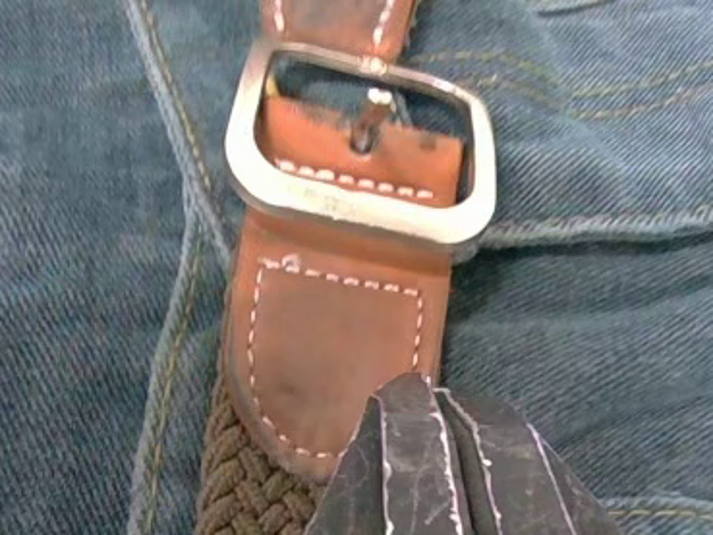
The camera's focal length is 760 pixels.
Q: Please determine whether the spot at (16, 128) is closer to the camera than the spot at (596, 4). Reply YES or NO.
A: YES
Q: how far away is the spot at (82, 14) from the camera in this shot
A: roughly 14.9 centimetres
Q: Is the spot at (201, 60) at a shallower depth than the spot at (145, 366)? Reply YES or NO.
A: NO
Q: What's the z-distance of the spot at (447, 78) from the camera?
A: roughly 13.6 centimetres
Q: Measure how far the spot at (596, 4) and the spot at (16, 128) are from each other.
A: roughly 11.8 centimetres
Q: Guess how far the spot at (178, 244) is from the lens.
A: roughly 12.3 centimetres
